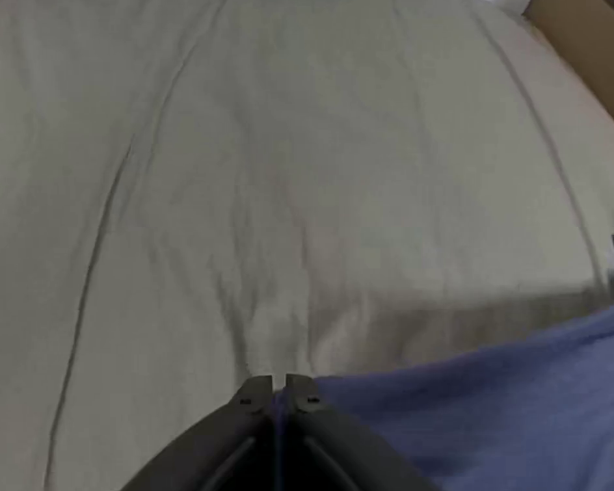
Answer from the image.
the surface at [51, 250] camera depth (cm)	23.1
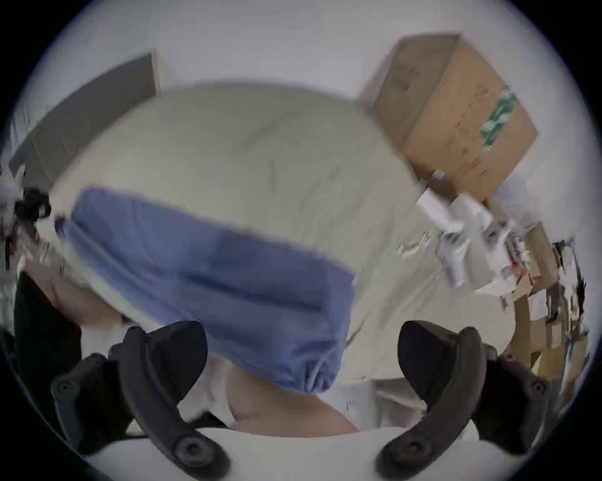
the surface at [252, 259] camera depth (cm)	23.6
